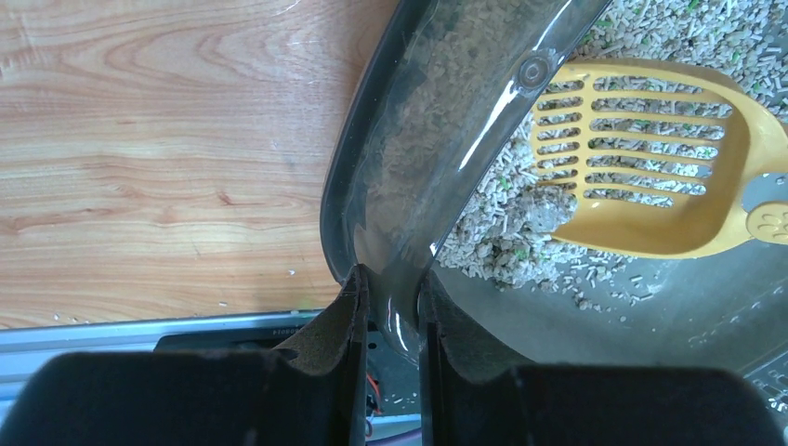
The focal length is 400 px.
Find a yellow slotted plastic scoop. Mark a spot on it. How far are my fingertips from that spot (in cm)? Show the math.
Where the fingertips would meet: pixel (397, 275), depth ≈ 14.9 cm
Yellow slotted plastic scoop: pixel (699, 223), depth ≈ 19.9 cm
Forward = object depth − fingertip depth = 19.9 − 14.9 = 5.0 cm
Right of the fingertips ≈ 15.0 cm
Down from the fingertips ≈ -2.0 cm
Total distance = √(forward² + right² + down²) = √(5.0² + 15.0² + (-2.0)²) = 15.9 cm
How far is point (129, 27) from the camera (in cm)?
18.3
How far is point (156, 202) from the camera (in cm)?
22.9
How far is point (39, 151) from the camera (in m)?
0.209
